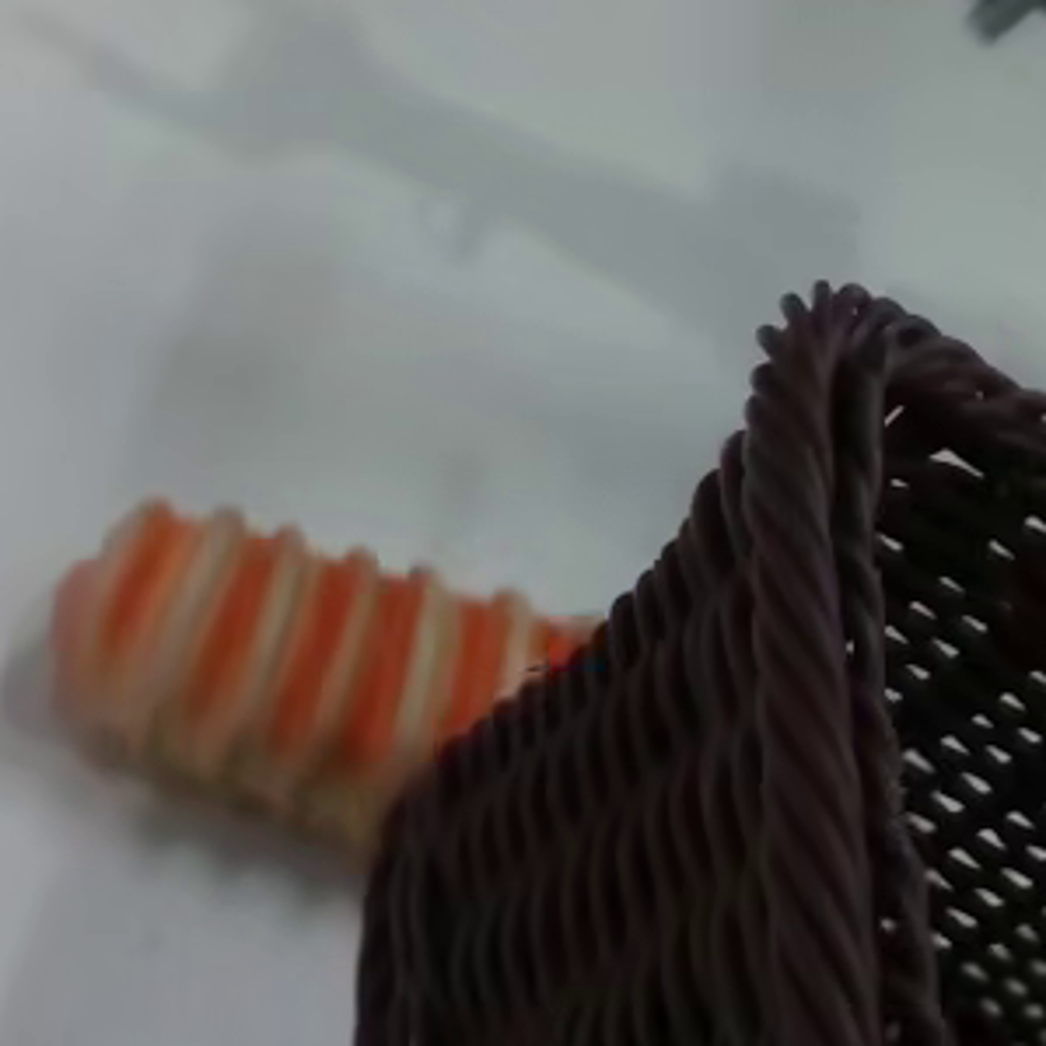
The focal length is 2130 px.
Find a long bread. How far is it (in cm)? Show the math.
Pixel: (288, 662)
Edges: (250, 810), (344, 554)
Size in the image = √((344 − 250)² + (810 − 554)²) = 273 px
Real size ≈ 5.8 cm
Distance = focal length × real size ÷ size in the image = 2130 × 5.8 ÷ 273 = 45.3 cm
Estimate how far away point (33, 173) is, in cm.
58.0
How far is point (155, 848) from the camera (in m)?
0.44
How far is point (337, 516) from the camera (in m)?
0.52
